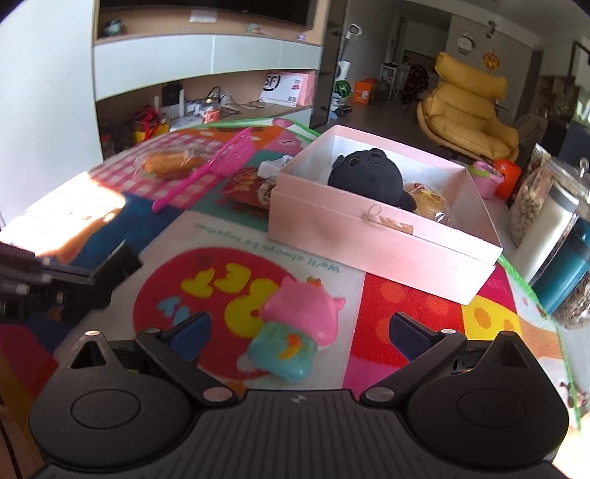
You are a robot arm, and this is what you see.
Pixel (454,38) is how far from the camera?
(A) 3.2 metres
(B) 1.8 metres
(A)
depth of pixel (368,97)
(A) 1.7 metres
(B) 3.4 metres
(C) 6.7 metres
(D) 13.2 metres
(B)
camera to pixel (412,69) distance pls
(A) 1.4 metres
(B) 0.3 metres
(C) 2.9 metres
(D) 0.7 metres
(C)
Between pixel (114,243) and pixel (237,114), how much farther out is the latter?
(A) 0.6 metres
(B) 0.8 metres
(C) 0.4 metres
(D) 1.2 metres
(D)
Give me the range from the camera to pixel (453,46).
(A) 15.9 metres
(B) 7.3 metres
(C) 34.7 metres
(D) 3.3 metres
(D)
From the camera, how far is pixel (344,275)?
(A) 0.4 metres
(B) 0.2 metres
(B)
